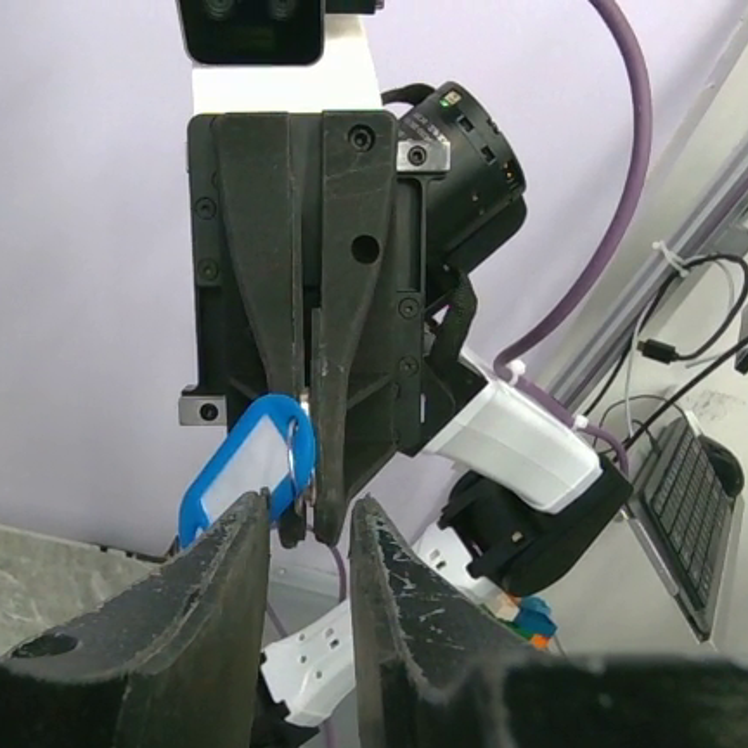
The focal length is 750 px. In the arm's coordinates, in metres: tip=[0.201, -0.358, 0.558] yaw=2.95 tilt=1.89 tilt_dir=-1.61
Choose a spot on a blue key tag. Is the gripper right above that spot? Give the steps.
Blue key tag: at (262, 459)
Spot straight below the gripper: (308, 507)
Offset right in the image ≈ -0.012 m
Offset up in the image ≈ 0.009 m
Image right, in the arm's axes = (cos(yaw), sin(yaw)) = (cos(2.95), sin(2.95)) = (-0.982, 0.190)
Image up, in the arm's axes = (-sin(yaw), cos(yaw)) = (-0.190, -0.982)
Move = offset right × image right + offset up × image up = -0.012 × (-0.982, 0.190) + 0.009 × (-0.190, -0.982) = (0.010, -0.011) m
Goal = tip + move = (0.201, -0.358) + (0.010, -0.011) = (0.211, -0.369) m
Length of the move = √(0.010² + (-0.011)²) = 0.015 m
Lined up (within 0.02 m)? 0.015 < 0.02, so yes
